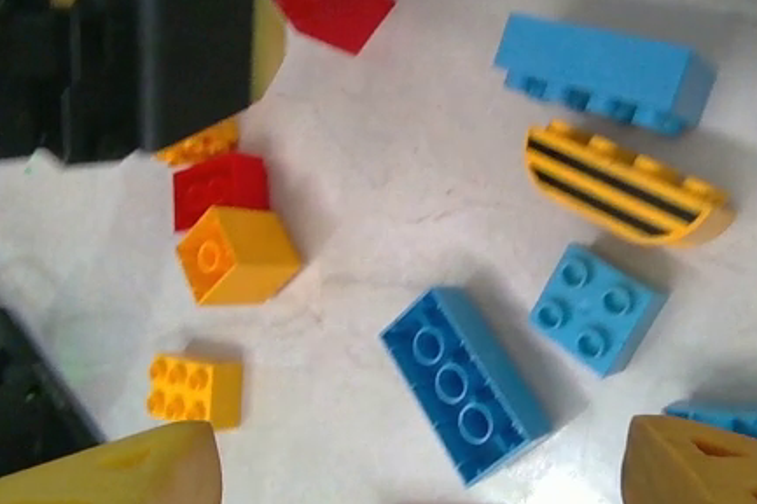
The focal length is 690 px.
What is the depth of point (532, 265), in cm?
25.4
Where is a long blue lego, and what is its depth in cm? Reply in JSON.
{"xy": [467, 382], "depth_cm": 24.1}
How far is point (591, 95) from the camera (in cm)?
21.8
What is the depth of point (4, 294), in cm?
49.5
